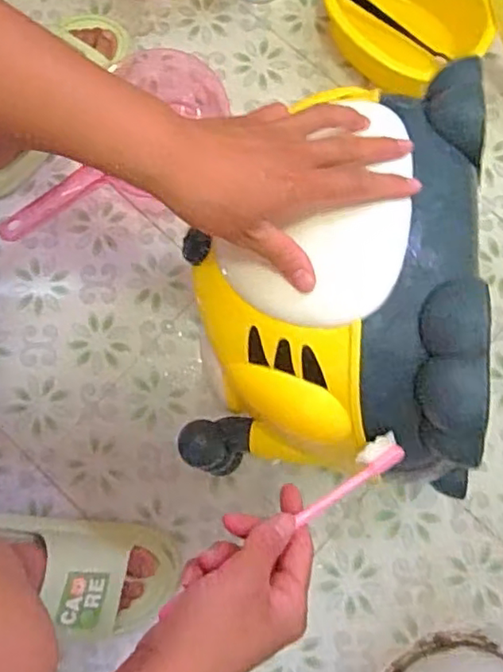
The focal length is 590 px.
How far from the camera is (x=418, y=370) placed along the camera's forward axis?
366mm

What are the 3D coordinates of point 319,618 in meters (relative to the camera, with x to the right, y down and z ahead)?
(0.072, 0.305, 0.712)

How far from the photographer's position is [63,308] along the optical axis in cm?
72.0

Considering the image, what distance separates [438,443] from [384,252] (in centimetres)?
12.6

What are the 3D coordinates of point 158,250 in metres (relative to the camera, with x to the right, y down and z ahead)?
(-0.119, -0.113, 0.724)

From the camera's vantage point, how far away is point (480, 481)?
72.8 cm

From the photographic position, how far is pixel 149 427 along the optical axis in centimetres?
71.0

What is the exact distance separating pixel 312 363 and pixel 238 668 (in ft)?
0.555

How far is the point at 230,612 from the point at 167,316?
17.33 inches

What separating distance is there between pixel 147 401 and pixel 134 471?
8.2 cm

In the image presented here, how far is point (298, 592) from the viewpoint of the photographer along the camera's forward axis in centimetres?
35.6

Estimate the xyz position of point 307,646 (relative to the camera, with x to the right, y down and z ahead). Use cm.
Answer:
(5.8, 33.4, 71.2)

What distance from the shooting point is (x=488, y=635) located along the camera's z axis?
72.2 centimetres

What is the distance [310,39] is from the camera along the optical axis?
0.753 metres

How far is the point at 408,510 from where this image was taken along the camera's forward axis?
718 millimetres

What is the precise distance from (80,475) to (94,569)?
11.8cm

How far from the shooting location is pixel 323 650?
0.712 m
